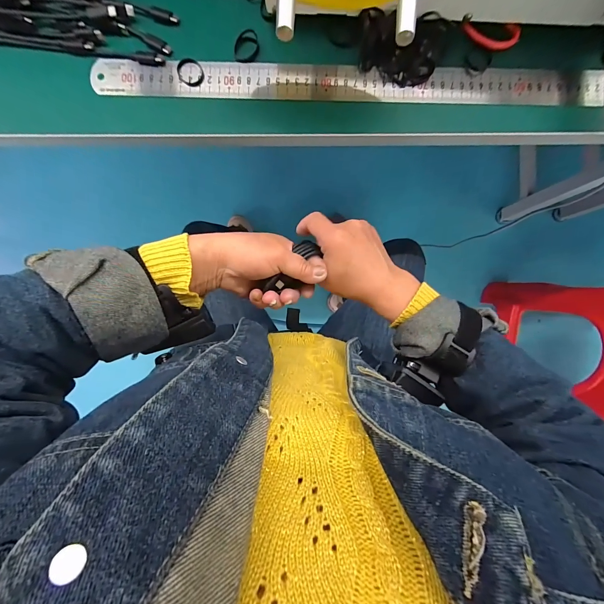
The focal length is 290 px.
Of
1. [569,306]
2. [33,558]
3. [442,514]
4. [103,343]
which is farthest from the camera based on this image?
[569,306]

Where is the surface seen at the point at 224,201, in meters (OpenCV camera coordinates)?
(-0.297, -0.386, 1.114)

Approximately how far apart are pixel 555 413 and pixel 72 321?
0.371 m

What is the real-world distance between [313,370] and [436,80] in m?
0.320

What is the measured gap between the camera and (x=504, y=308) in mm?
940

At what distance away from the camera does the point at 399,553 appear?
4.83 inches

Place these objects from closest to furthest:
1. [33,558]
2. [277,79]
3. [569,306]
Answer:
[33,558] → [277,79] → [569,306]

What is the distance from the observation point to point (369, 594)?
11.0 cm

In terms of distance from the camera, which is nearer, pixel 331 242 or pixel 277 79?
pixel 331 242

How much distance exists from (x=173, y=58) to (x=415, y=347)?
14.93 inches

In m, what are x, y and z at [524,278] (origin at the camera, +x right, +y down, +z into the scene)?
(0.829, -0.089, 1.077)

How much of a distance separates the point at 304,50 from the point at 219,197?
872 mm

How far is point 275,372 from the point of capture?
23.9cm

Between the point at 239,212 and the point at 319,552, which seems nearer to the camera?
the point at 319,552

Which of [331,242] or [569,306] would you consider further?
[569,306]

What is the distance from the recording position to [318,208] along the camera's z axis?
1.099 meters

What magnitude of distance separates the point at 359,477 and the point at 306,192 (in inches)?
42.07

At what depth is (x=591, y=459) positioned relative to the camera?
0.198m

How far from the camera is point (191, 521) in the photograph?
0.303ft

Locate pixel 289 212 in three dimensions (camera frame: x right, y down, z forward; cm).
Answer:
(-4.8, -34.9, 112.8)

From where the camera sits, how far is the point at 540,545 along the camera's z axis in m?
0.123

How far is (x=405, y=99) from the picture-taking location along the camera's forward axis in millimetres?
300

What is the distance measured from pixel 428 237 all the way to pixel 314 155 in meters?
0.535
